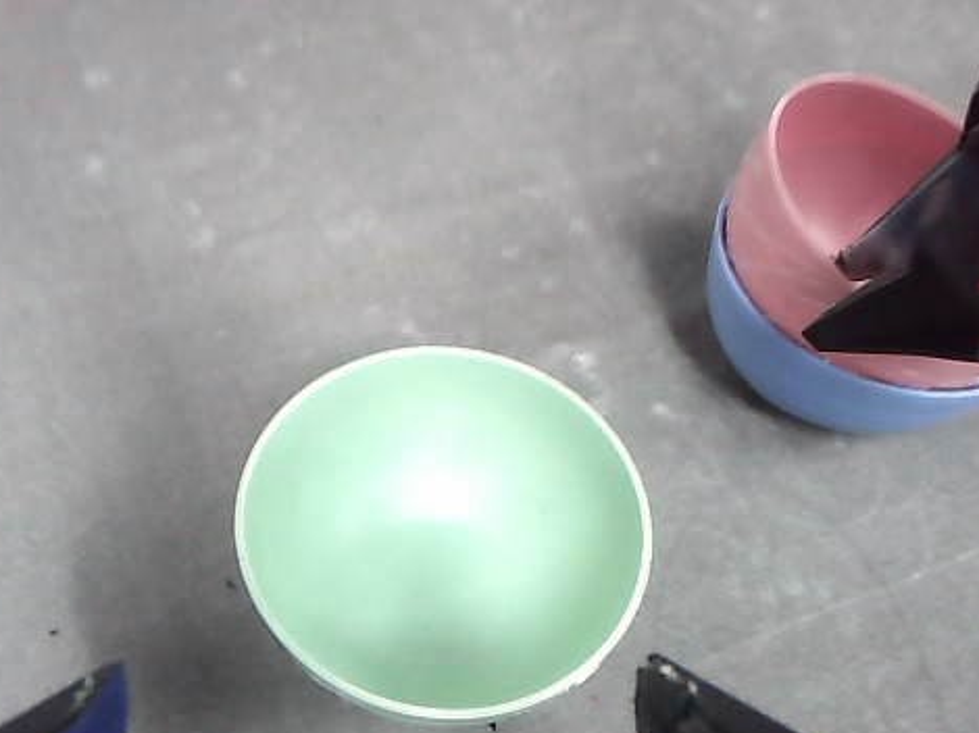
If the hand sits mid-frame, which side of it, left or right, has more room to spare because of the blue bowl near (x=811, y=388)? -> left
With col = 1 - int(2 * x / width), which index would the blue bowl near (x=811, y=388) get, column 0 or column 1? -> column 0
